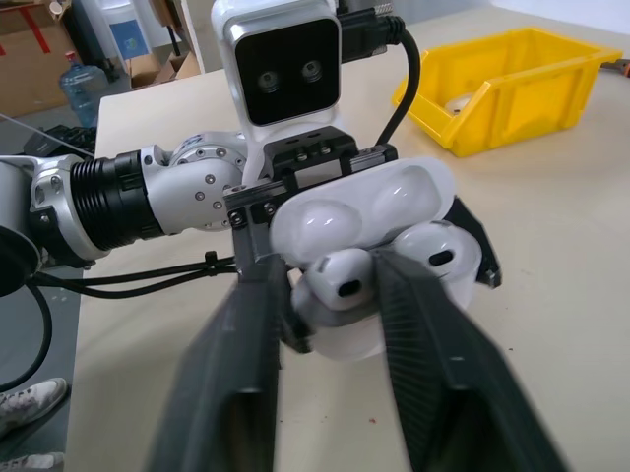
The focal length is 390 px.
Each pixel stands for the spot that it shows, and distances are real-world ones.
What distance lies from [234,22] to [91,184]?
14.2 cm

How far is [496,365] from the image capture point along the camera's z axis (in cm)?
6.2

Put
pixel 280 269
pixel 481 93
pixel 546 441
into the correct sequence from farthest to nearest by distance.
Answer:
pixel 481 93 > pixel 280 269 > pixel 546 441

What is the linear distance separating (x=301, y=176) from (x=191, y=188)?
0.104 m

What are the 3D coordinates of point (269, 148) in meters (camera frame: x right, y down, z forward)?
(-0.018, -0.038, 0.167)

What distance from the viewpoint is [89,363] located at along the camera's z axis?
0.836ft

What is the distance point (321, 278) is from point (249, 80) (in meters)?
0.097

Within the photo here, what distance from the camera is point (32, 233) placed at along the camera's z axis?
0.224 metres

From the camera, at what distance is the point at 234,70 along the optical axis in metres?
0.154

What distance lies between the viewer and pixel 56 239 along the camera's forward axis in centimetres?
22.7

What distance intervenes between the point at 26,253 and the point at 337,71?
0.648 feet

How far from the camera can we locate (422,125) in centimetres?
41.0

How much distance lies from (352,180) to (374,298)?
3.4 centimetres

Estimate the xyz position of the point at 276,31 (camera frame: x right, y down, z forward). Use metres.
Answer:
(-0.013, -0.078, 0.145)

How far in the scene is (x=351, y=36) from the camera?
165 millimetres

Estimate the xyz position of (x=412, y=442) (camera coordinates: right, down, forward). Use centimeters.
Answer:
(1.8, 3.7, 7.0)

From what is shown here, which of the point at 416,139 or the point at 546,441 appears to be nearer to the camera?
the point at 546,441

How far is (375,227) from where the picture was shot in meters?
0.113

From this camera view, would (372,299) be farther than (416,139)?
No

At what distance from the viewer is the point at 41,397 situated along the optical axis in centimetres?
92.9

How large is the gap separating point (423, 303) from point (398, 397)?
21 millimetres

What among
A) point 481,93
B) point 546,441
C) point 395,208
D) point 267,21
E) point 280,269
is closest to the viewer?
point 546,441
